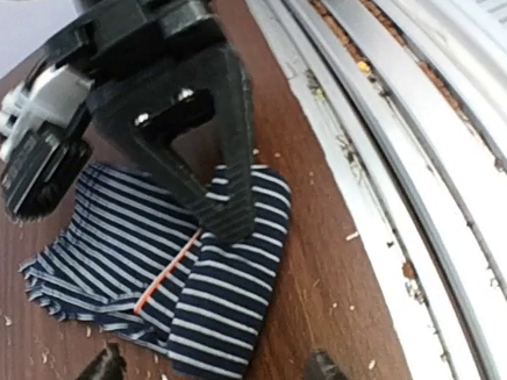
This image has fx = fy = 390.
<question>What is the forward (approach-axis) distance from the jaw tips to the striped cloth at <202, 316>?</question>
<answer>4.9 cm</answer>
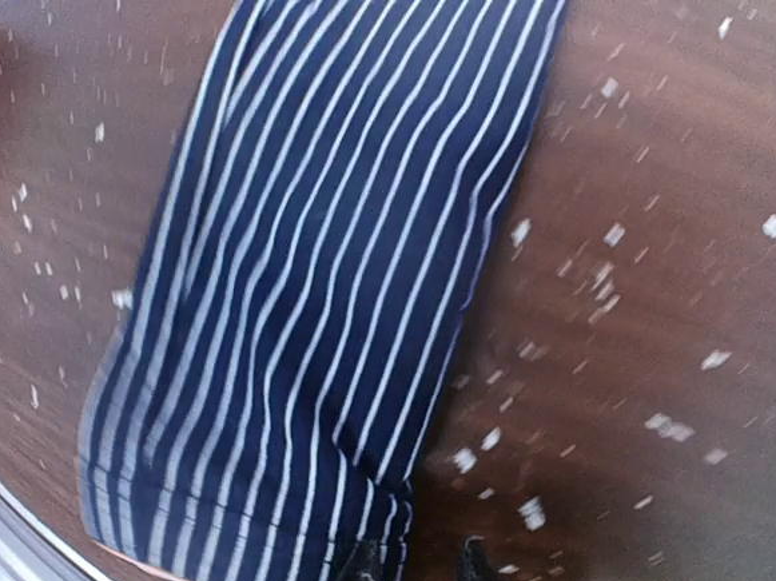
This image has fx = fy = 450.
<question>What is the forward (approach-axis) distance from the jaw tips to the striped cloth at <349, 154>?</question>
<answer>5.6 cm</answer>
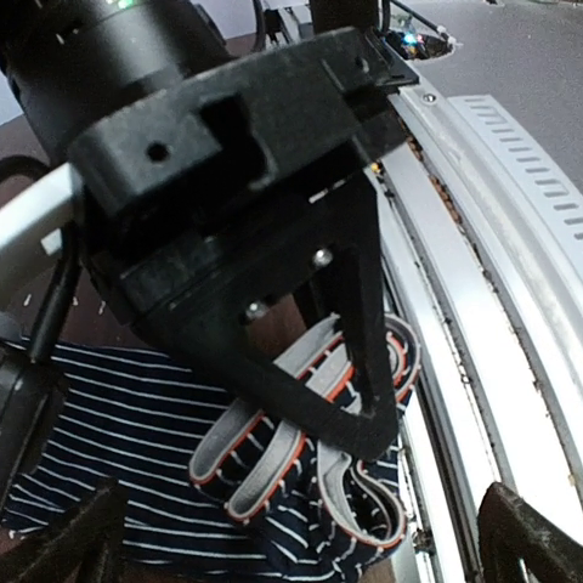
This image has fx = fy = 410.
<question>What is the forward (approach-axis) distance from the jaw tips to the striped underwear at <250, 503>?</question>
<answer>1.0 cm</answer>
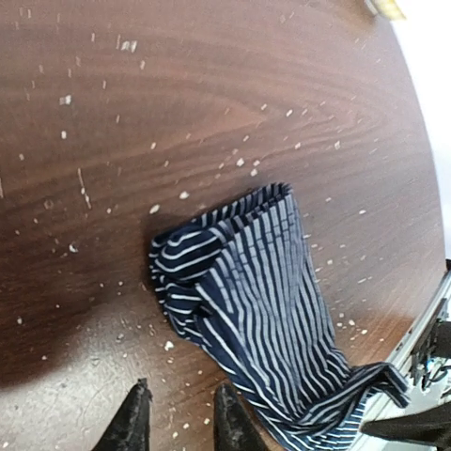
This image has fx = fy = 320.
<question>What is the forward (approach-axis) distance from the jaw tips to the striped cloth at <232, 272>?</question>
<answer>6.6 cm</answer>
